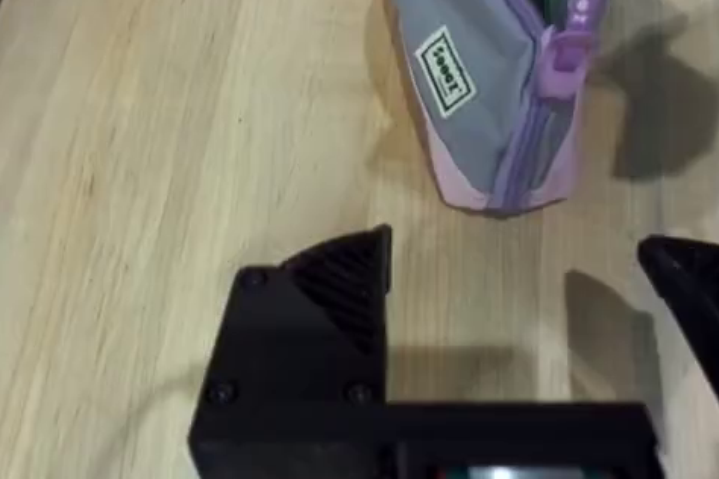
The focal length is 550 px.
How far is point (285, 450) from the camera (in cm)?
10.2
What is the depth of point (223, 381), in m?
0.117
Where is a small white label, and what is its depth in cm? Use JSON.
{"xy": [442, 68], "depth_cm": 25.9}
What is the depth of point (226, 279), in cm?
27.7
